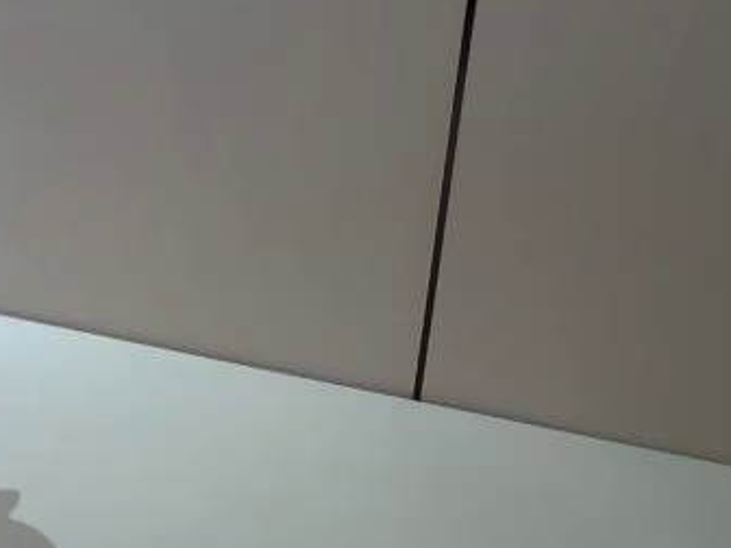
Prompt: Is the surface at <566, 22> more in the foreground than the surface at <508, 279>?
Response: yes

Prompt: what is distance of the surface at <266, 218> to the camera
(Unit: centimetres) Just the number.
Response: 45.7

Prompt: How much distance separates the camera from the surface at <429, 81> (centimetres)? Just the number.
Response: 40.0

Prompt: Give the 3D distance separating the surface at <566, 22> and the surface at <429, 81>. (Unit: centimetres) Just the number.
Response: 6.5

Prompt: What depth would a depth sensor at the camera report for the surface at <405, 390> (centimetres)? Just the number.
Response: 48.3

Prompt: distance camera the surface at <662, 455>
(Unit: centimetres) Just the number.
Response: 45.3

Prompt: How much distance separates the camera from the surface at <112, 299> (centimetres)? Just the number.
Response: 50.9

